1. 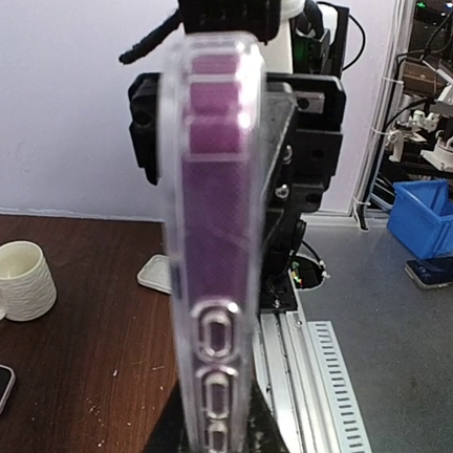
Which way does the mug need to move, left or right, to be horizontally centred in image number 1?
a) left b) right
b
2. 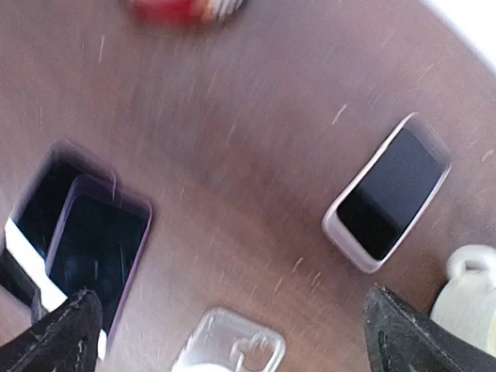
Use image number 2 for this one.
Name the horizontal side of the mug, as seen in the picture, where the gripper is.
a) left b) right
a
